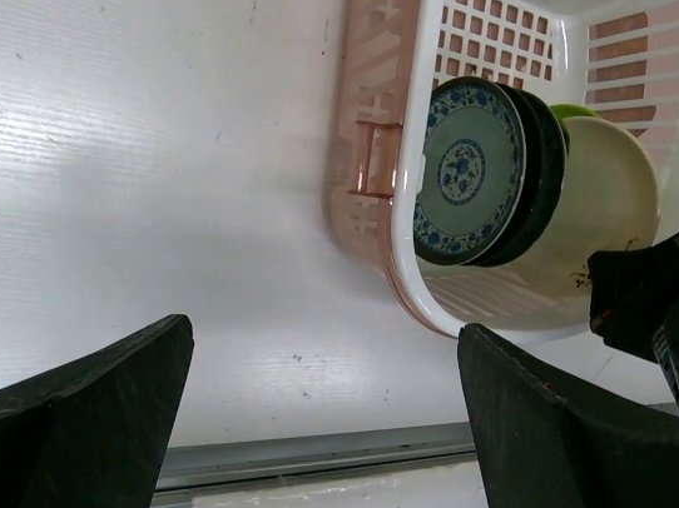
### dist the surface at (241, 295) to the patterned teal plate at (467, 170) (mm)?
218 mm

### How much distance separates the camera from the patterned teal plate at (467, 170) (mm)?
391 mm

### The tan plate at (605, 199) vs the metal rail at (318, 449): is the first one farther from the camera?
No

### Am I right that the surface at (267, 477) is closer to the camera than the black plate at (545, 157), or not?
No

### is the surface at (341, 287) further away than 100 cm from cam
No

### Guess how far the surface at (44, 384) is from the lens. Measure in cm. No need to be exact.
9 cm

